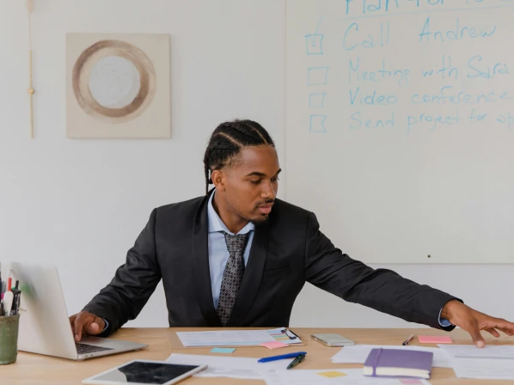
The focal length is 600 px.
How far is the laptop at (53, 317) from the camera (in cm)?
133.8
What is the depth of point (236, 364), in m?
1.268
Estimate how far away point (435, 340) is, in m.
1.523
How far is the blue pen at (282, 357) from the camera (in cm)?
132.9
